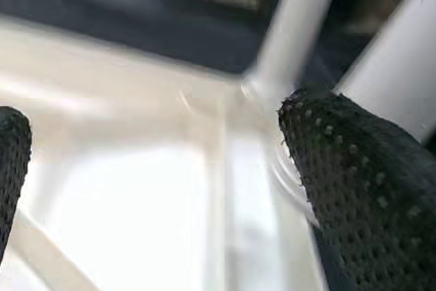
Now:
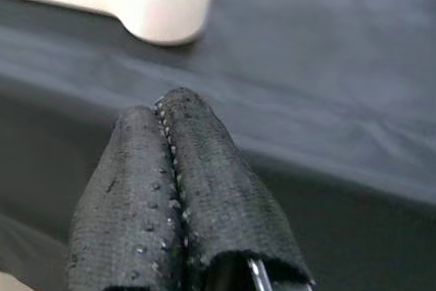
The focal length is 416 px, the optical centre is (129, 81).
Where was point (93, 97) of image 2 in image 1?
out of view
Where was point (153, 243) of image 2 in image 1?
moved
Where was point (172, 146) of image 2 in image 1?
on the gripper
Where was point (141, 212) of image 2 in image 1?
moved
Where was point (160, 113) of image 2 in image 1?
on the gripper
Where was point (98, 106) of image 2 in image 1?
out of view
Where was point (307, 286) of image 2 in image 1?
on the gripper
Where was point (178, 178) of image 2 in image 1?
on the gripper
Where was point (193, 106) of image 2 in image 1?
on the gripper
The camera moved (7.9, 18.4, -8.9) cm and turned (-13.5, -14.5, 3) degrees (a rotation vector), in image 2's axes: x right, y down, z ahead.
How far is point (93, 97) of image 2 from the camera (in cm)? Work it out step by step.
Match in image 1: out of view, so can't triangulate
Depth by eye ≈ 20.5 cm
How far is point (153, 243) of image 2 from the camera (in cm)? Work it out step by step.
Match in image 1: it moved, so can't triangulate
Depth by eye ≈ 5.8 cm
